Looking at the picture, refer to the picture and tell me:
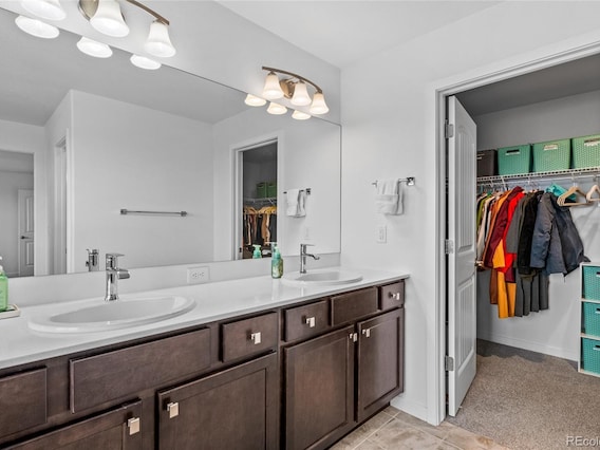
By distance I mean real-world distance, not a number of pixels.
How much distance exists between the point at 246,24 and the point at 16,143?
1.34m

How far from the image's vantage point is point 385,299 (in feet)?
7.00

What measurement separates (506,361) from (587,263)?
104cm

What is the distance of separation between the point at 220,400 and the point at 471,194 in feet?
7.24

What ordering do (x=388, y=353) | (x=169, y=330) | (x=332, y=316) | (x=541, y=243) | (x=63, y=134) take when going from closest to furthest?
(x=169, y=330), (x=63, y=134), (x=332, y=316), (x=388, y=353), (x=541, y=243)

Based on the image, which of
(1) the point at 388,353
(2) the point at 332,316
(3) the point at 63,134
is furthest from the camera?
(1) the point at 388,353

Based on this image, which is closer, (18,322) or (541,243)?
(18,322)

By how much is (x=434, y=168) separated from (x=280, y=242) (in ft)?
3.53

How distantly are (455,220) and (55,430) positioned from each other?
2159 mm

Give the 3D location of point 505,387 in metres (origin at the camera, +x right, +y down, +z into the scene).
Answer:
(1.50, 1.19, 2.62)

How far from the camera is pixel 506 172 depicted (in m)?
3.37

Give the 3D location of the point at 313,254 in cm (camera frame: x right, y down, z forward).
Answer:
(9, 21, 257)

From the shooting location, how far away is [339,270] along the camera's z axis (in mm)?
2463

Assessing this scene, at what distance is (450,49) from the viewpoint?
214cm

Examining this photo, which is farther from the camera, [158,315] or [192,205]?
[192,205]

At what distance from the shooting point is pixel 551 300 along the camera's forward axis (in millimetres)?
3316

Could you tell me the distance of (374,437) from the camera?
2.01 metres

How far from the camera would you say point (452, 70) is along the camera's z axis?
84.0 inches

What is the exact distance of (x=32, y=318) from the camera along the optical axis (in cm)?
116

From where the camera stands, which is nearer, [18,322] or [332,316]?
[18,322]

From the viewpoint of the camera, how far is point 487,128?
3.72 meters

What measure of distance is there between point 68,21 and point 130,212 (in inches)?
32.3

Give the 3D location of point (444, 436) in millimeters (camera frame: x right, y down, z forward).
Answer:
(818, 1202, 2031)
